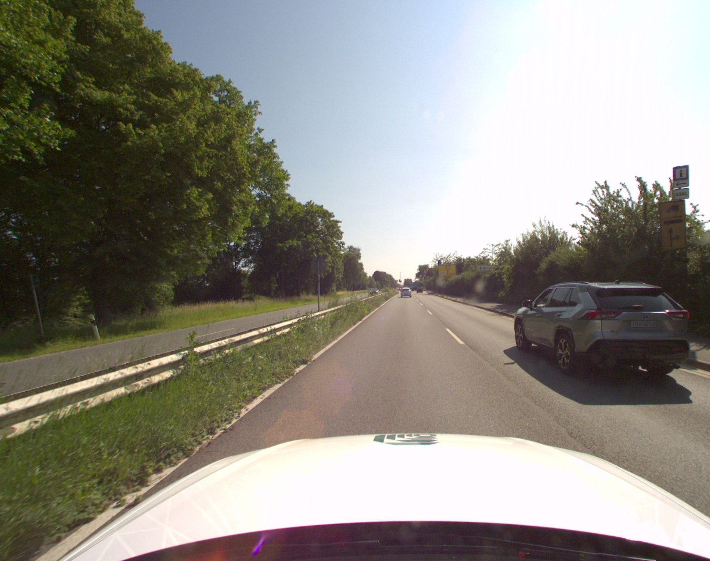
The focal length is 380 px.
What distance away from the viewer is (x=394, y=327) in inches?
588

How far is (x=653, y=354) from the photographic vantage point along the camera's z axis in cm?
478

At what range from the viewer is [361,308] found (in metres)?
21.8

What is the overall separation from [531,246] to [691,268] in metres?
15.1

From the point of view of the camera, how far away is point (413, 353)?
900cm

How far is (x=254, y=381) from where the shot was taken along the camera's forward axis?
5.87 meters

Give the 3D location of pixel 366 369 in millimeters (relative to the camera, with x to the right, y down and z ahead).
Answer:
(257, 1704, 7467)

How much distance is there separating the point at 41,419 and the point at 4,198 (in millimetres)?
20345

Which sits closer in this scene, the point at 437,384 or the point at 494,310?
the point at 437,384

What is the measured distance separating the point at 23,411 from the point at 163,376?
177 cm

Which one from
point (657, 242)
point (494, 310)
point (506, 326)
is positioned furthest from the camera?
point (494, 310)

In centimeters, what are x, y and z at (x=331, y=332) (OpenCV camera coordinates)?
(-67, 162, 1221)

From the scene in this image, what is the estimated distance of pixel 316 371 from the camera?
24.0 feet

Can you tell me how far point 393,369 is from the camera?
7.34 meters

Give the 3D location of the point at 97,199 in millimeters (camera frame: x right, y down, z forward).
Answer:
(-11287, -3525, 18727)

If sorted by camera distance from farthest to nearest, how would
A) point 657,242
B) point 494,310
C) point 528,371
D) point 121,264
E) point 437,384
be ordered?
point 494,310 > point 121,264 > point 657,242 > point 528,371 > point 437,384

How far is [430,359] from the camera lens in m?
8.16

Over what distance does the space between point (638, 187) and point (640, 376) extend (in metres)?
10.1

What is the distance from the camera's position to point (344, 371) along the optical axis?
7.33 m

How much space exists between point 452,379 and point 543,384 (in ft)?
4.75

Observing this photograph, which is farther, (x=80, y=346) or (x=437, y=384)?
(x=80, y=346)

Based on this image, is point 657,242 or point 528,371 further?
point 657,242

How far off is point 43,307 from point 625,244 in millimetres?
35602
